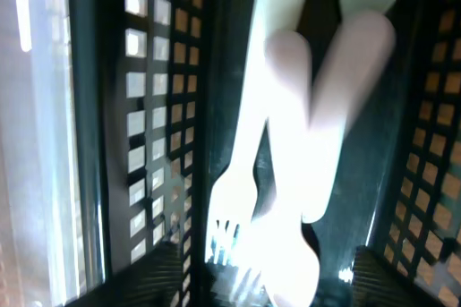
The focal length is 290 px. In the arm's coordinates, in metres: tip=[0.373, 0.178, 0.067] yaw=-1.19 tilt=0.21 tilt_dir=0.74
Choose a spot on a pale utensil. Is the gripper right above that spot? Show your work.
Pale utensil: at (281, 17)
Going straight down, the gripper lands at: (274, 191)
Gap right in the picture ≈ 0.003 m
Gap up in the picture ≈ 0.090 m
Picture right, in the arm's axes = (cos(yaw), sin(yaw)) = (cos(-1.19), sin(-1.19)) = (0.372, -0.928)
Picture up, in the arm's axes = (-sin(yaw), cos(yaw)) = (0.928, 0.372)
Move = gap right · picture right + gap up · picture up = 0.003 · (0.372, -0.928) + 0.090 · (0.928, 0.372) = (0.085, 0.031) m
Goal = tip + move = (0.373, 0.178) + (0.085, 0.031) = (0.458, 0.209) m
Length of the move = √(0.085² + 0.031²) = 0.090 m
Lined up (within 0.02 m)? 0.090 ≥ 0.02, so no
